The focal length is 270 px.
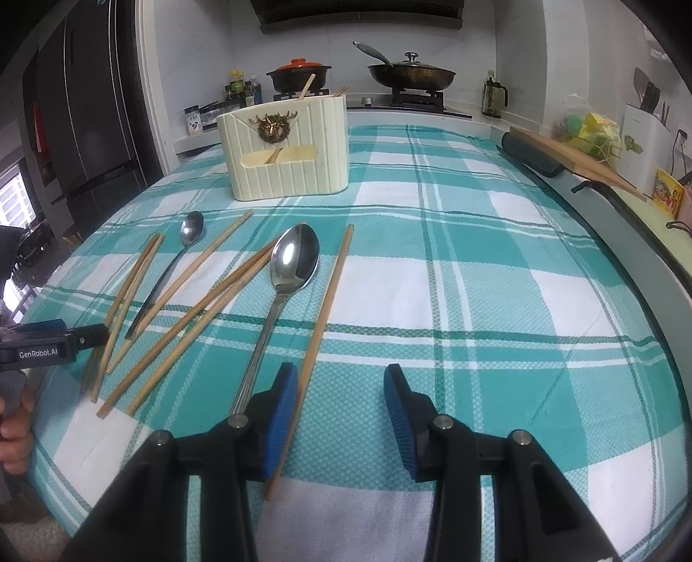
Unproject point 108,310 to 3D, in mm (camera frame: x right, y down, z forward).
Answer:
(-233, 24, 188)

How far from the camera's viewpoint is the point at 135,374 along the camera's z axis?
0.135 metres

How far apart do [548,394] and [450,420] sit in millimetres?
100

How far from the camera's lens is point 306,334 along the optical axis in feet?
0.542

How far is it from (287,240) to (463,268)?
143mm

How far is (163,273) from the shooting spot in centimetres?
22.1

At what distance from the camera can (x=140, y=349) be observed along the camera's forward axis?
0.155 metres

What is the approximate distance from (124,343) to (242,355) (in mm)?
113

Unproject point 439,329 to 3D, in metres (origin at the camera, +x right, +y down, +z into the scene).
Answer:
(0.059, 0.030, 0.163)

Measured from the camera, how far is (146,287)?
0.693ft

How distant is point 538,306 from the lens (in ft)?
0.555

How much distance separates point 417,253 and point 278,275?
11.5 cm

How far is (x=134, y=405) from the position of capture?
0.386ft

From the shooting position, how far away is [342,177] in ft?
1.056

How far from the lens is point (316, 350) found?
155 millimetres

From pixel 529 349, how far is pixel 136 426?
10.01 inches

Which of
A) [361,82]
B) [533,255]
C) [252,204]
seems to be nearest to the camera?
[533,255]

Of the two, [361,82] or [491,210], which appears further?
[361,82]

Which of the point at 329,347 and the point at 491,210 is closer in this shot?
the point at 329,347

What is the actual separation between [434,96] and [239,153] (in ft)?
2.611

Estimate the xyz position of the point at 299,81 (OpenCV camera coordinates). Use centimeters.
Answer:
(-15.9, -71.9, 76.6)

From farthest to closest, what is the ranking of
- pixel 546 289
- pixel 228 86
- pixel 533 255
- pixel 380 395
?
1. pixel 228 86
2. pixel 533 255
3. pixel 546 289
4. pixel 380 395

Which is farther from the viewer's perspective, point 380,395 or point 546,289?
point 546,289
